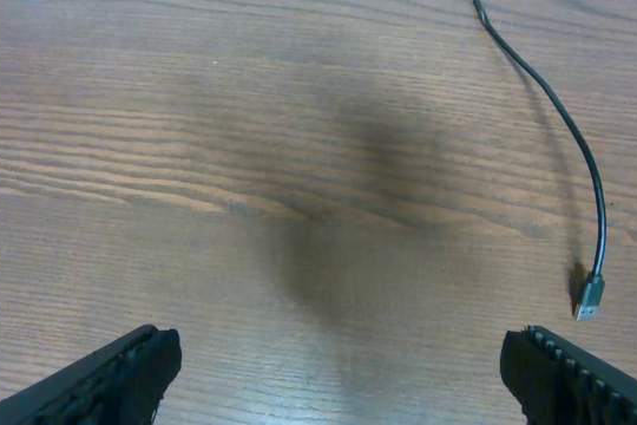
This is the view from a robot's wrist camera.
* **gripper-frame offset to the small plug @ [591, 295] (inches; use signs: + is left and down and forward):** -7, 4, 5
